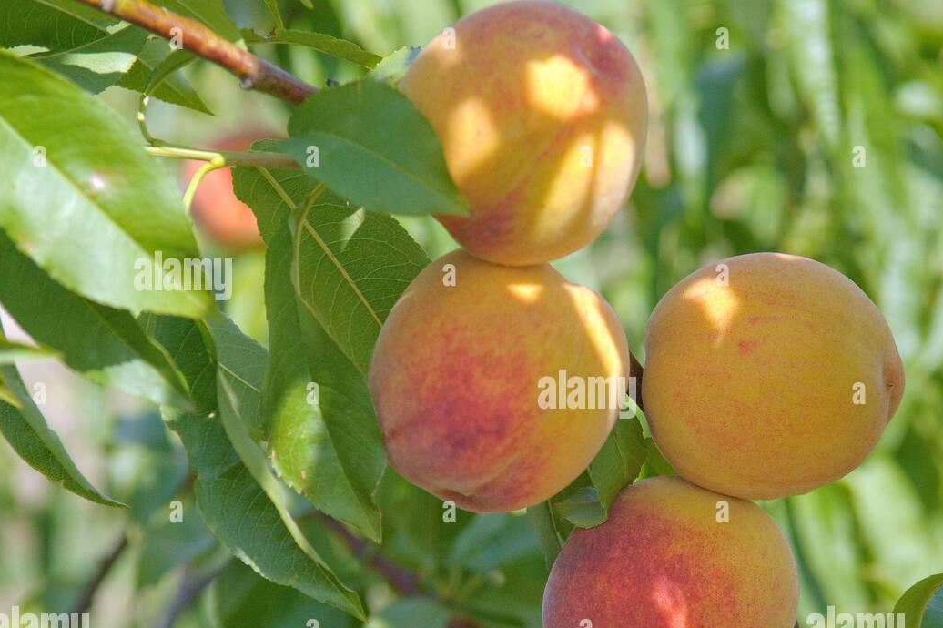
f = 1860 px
For this image, determine the depth of the red blushed peach located at x=495, y=382.

51.6 cm.

For this image, determine the depth of the green leaf located at x=308, y=353.

51.2 cm.

Guess how far the point at x=827, y=357 is from the lens.

55.1 cm.

How far into the scene is the point at x=61, y=262, counting from the camera?

46.4 cm.

How far away does the point at x=239, y=489 sit from the point where this was shot?

52.4 cm.

the camera and the point at x=332, y=395 more than 30 cm apart? (yes/no)

Yes.

Not the pixel distance, the real one: how far is the red blushed peach located at x=495, y=382 from the green leaf located at x=308, y=353?

5.2 cm.

Tell me how far it is between the point at x=61, y=262 and the point at x=239, y=489.

9.0 cm.

